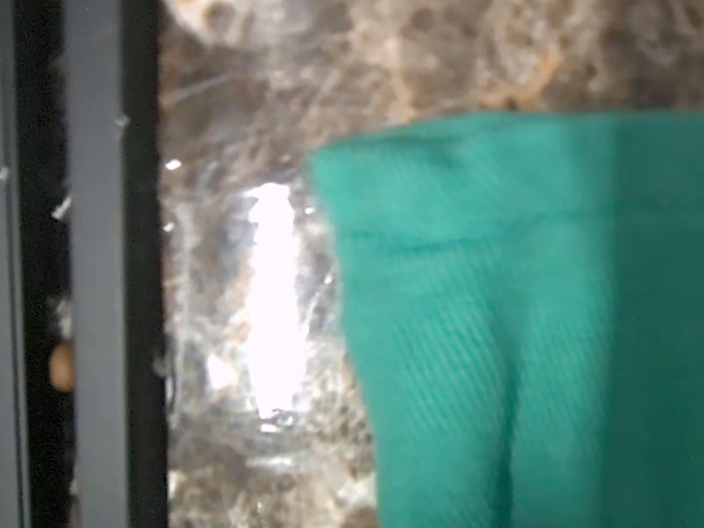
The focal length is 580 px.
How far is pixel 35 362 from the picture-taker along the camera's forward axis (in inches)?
4.10

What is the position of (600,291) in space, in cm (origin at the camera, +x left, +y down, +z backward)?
(-3.5, 0.4, -7.7)

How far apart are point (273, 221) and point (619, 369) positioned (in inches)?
2.20

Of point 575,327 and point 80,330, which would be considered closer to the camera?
point 575,327

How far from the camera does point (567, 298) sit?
3.08 inches

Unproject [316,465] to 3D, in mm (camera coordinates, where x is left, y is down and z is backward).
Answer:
(5, 31, -97)

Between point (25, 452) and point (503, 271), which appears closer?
point (503, 271)

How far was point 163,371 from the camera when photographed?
0.10m

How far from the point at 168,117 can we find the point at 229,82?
0.42 inches

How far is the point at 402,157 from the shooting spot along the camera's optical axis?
3.32 inches

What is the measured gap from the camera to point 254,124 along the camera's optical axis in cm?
9.4

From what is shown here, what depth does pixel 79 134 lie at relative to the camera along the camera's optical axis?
99mm

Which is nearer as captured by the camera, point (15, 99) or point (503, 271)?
point (503, 271)

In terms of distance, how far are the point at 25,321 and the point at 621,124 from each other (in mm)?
95

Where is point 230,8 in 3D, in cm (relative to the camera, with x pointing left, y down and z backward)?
(1.7, -3.6, -9.3)

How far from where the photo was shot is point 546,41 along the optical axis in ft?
0.27

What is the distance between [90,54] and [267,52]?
2.6 centimetres

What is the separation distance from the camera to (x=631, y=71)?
0.265 feet

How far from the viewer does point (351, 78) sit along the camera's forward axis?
0.09 meters

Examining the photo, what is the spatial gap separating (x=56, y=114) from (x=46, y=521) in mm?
62
